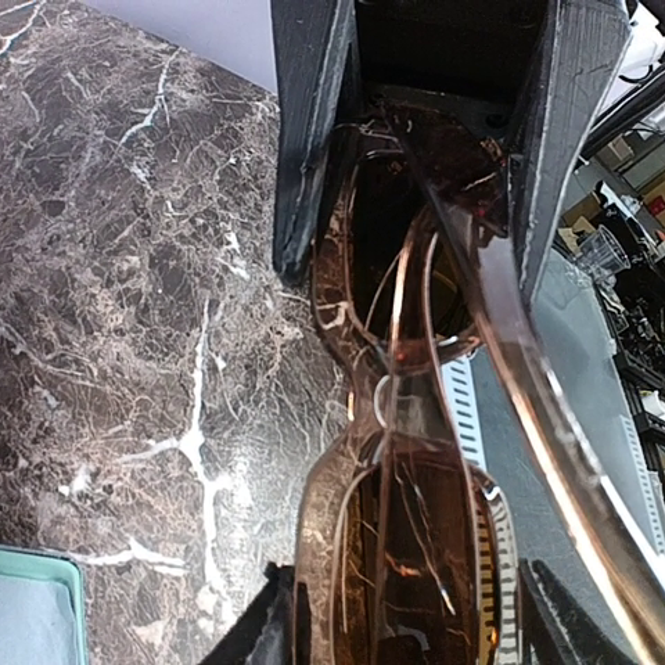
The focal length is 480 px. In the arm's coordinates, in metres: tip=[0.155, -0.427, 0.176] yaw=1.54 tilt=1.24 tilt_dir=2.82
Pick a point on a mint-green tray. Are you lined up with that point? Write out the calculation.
Mint-green tray: at (22, 561)
Where the gripper would land if lowered straight down: (412, 586)
Error right in the image ≈ -0.087 m
Error up in the image ≈ 0.001 m
Image right, in the arm's axes = (cos(yaw), sin(yaw)) = (cos(1.54), sin(1.54)) = (0.031, 1.000)
Image up, in the arm's axes = (-sin(yaw), cos(yaw)) = (-1.000, 0.031)
Move = error right * image right + error up * image up = -0.087 * (0.031, 1.000) + 0.001 * (-1.000, 0.031) = (-0.004, -0.087) m
Goal = tip + move = (0.155, -0.427) + (-0.004, -0.087) = (0.151, -0.514) m
Distance to move = sqrt((-0.004)^2 + (-0.087)^2) = 0.087 m
Lined up (within 0.02 m)? 0.087 >= 0.02, so no
